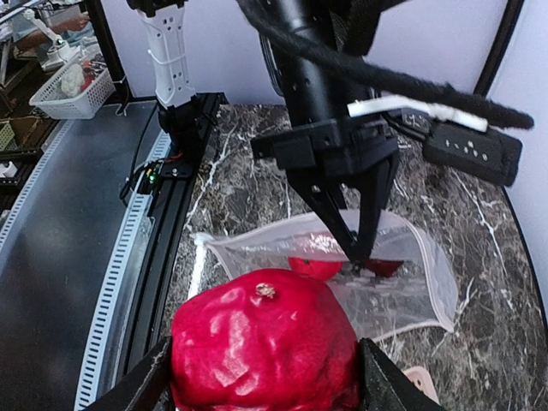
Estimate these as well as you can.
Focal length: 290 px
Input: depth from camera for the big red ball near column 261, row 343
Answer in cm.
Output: 6.9 cm or so.
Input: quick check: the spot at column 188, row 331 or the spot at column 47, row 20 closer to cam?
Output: The spot at column 188, row 331 sits closer.
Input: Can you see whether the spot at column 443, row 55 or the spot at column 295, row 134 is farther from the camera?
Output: My answer is the spot at column 443, row 55.
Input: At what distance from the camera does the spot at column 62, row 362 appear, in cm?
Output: Approximately 36.1 cm.
